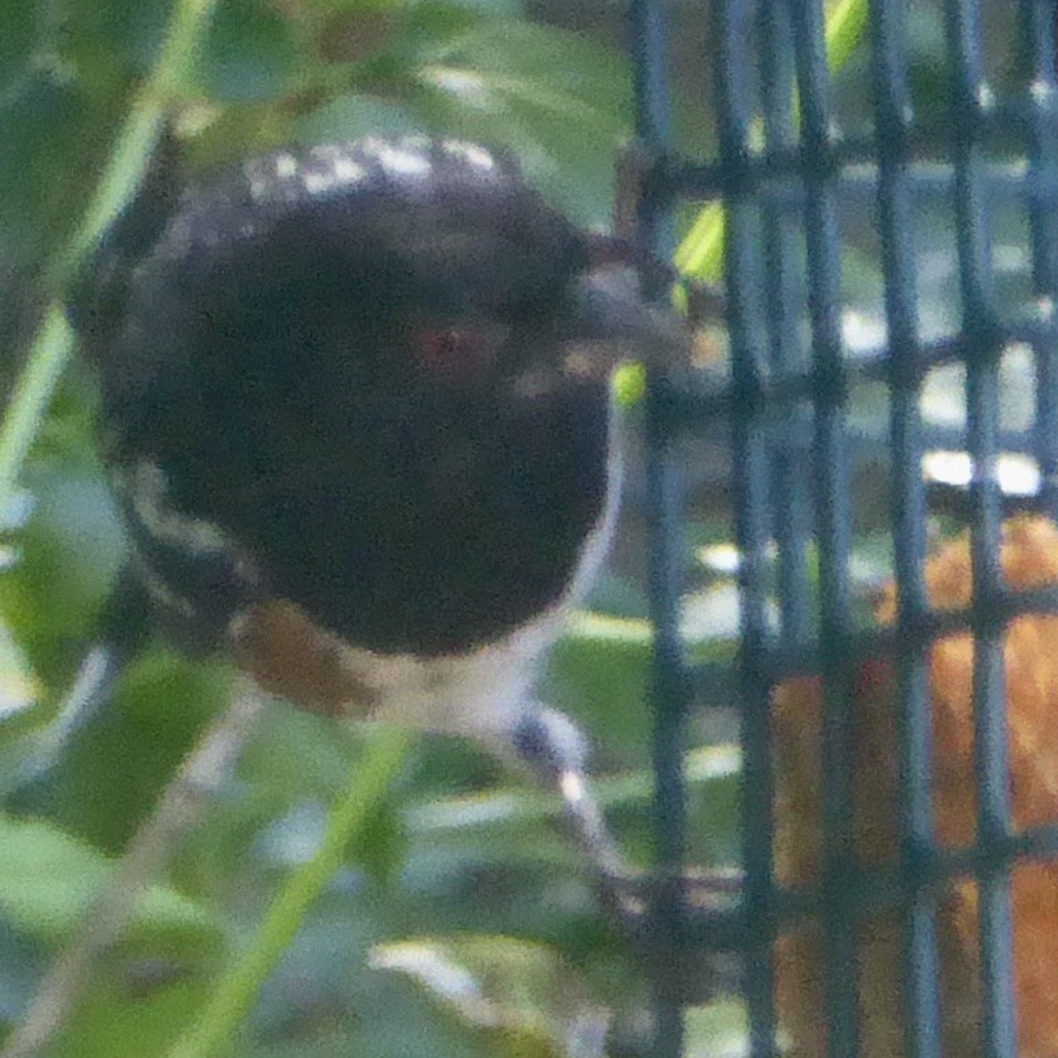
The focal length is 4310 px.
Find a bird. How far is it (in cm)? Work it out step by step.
Location: (372, 426)
Edge pixels: (243, 160), (598, 872)
Size in pixels = sqrt((598 - 243)^2 + (872 - 160)^2) = 796 px
Actual size ≈ 9.4 cm
Distance from the camera = focal length * actual size / size in pixels = 4310 * 9.4 / 796 = 50.9 cm
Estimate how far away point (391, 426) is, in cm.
50.8
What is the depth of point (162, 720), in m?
0.482
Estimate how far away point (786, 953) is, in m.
0.401
